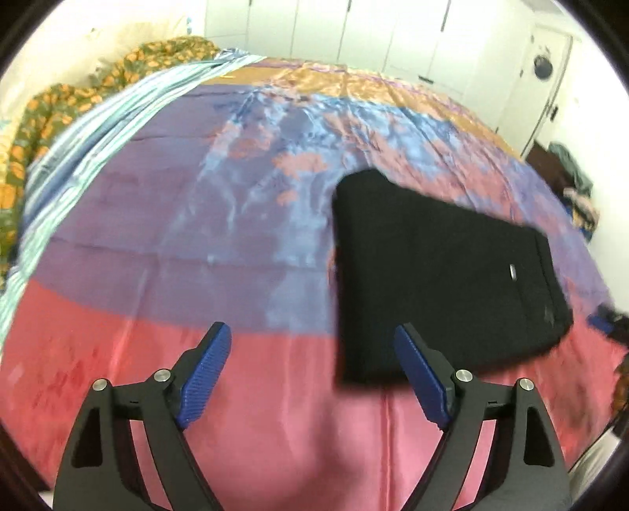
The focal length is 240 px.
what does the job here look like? folding a black garment
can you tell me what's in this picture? a gripper with blue pads is in front of a bed with a colorful shiny cover, with a folded black garment lying on it and white cupboards and a door behind.
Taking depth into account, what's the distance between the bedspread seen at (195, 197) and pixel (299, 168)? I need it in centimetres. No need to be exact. 15 centimetres or so.
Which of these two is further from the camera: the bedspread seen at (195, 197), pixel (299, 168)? Pixel (299, 168) lies farther out.
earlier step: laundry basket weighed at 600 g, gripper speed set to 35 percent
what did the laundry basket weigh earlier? 600 g
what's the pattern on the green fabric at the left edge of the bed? orange and yellow floral-like print
